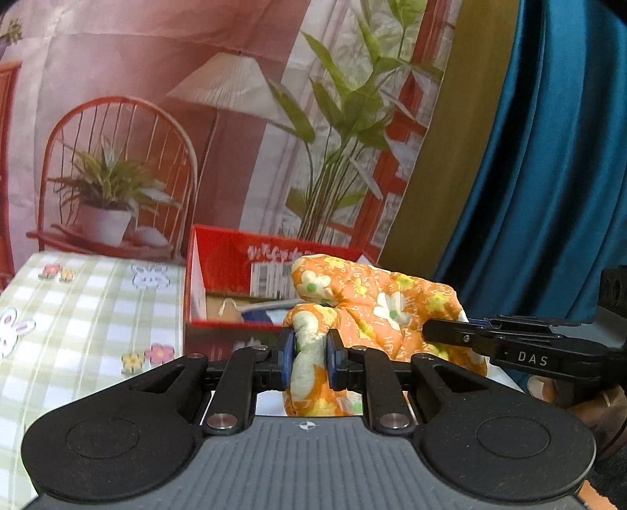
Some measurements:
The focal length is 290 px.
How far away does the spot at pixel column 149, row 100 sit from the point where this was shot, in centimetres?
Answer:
The spot at pixel column 149, row 100 sits about 45.3 centimetres away.
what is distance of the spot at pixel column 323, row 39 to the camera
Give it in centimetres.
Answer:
About 48.0 centimetres.
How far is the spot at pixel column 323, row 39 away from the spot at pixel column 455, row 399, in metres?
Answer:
Approximately 0.651 metres.
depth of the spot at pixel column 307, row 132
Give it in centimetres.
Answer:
Maybe 57.7 centimetres.
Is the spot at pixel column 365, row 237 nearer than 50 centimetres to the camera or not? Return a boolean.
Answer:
false
